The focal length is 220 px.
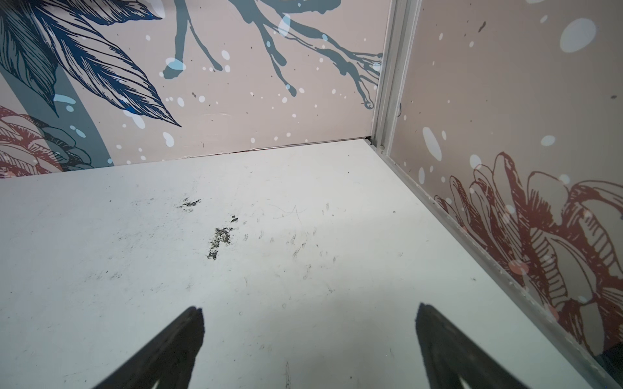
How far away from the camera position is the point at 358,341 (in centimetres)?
18.5

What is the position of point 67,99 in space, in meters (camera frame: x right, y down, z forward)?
(-0.419, -0.148, 0.376)

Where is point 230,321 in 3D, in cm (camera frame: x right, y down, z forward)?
(-7.2, 11.0, 19.7)

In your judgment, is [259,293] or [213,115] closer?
[259,293]

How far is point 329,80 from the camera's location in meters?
0.448

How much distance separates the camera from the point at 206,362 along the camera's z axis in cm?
17.4

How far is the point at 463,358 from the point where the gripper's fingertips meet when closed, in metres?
0.055

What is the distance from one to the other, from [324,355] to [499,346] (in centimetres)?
14.5

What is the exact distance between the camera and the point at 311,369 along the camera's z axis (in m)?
0.170

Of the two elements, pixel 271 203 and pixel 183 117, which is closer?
pixel 271 203

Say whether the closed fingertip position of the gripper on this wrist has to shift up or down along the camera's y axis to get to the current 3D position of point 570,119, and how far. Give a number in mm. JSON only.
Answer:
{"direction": "up", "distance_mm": 112}

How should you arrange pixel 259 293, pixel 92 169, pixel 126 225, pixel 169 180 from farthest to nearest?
1. pixel 92 169
2. pixel 169 180
3. pixel 126 225
4. pixel 259 293

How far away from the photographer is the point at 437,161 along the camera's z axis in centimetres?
37.2

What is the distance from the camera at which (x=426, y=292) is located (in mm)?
217

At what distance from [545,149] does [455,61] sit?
0.163 metres

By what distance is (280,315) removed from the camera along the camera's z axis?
20.2 centimetres

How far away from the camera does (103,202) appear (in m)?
0.327

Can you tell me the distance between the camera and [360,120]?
0.506m

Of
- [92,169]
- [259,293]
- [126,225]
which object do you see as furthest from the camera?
[92,169]

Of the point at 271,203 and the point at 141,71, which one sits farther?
the point at 141,71

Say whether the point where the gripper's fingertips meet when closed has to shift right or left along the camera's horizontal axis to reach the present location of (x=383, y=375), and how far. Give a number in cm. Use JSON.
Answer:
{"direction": "right", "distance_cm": 5.6}

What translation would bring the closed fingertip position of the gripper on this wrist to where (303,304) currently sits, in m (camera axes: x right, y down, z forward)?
(-0.006, 0.051, 0.115)

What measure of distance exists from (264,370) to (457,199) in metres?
0.337

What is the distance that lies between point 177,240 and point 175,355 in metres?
0.227

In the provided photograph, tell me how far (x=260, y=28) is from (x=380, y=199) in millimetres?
340

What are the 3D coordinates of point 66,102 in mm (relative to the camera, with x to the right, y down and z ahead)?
(-424, -143, 378)

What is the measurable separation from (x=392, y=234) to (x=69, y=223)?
1.404 feet
